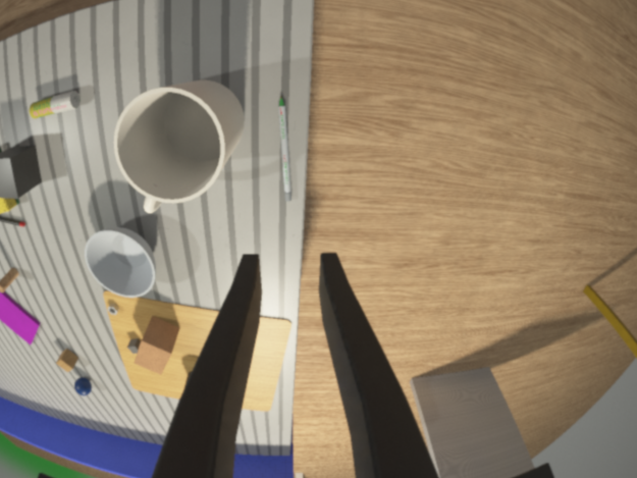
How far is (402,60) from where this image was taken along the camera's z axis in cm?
81.4

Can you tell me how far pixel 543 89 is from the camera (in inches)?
33.92

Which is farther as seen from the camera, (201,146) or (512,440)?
(512,440)

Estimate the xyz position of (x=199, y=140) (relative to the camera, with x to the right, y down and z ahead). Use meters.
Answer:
(-0.124, -0.104, 0.305)

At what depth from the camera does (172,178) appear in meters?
0.26

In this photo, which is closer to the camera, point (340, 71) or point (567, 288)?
point (340, 71)

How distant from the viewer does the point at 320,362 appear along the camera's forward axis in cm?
145.7

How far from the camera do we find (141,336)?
451mm

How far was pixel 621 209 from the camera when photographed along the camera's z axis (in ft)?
3.83

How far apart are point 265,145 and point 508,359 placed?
6.663 ft

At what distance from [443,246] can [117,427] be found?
1.26 metres

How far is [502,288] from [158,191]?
1.51 m

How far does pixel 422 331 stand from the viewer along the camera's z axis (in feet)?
4.62

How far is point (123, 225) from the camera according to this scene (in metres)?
0.35

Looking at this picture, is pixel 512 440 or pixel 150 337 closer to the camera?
pixel 150 337

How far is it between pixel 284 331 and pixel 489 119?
0.95 meters

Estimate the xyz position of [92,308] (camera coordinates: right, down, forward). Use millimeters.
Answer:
(-368, 114, 417)
